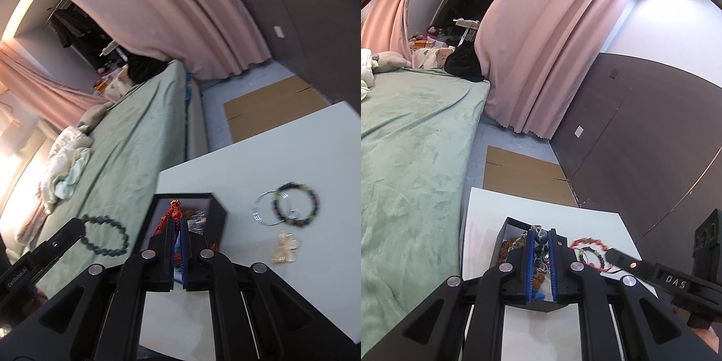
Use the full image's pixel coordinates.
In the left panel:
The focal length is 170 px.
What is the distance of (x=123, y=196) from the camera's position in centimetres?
44.3

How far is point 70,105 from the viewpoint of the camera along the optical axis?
164.0 centimetres

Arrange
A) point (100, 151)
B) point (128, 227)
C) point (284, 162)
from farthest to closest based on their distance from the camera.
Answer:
point (100, 151)
point (128, 227)
point (284, 162)

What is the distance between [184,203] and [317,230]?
0.20m

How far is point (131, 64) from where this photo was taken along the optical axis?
1.30 m

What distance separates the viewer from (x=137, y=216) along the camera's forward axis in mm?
370

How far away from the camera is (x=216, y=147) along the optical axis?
3.355ft

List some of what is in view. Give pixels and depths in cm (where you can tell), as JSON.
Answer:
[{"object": "white table", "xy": [314, 144], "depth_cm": 20.7}, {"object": "box", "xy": [216, 208], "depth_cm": 21.7}, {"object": "green-and-black bead bracelet", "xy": [296, 204]}, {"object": "red cord bracelet", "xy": [174, 213]}]

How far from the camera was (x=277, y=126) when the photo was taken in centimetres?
82.2

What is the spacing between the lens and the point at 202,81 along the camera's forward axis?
1.49 meters

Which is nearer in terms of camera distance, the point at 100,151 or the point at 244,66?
the point at 100,151

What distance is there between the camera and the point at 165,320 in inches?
7.57

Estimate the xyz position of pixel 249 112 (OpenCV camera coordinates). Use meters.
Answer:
(0.470, -0.459, 1.023)

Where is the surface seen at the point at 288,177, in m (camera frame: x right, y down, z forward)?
(0.159, -0.004, 0.215)

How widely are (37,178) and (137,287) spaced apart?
2340 millimetres

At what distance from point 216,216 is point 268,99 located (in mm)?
1117

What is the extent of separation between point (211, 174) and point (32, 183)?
222.4cm

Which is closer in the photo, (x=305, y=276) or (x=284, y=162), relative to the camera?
(x=305, y=276)
